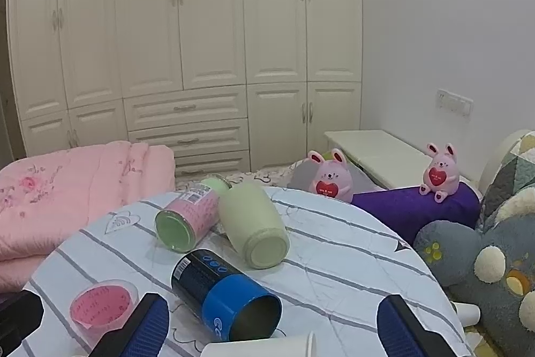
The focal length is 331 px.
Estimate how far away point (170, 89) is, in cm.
188.0
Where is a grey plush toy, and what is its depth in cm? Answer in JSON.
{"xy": [529, 281], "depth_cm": 55.0}
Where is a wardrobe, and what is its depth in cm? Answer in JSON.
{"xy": [181, 23], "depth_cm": 169.9}
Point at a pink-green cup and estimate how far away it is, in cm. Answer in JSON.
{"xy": [185, 218], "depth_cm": 42.1}
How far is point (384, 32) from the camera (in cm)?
167.1
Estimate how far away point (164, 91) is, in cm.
187.9
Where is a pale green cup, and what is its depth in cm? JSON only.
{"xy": [254, 227], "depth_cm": 39.8}
